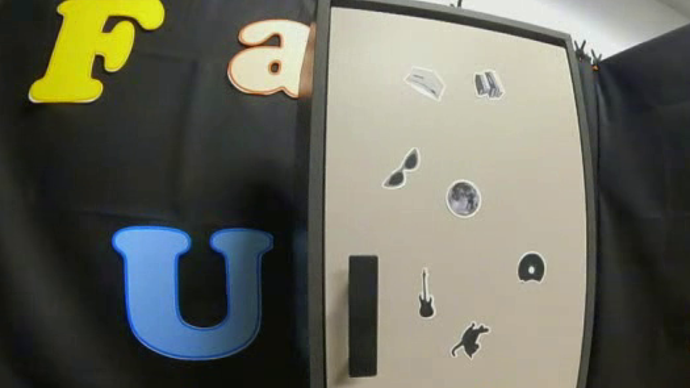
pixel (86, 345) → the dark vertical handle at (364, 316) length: 26 in
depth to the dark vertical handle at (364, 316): 17 in
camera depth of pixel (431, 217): 19 in
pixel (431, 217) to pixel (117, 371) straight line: 29 in
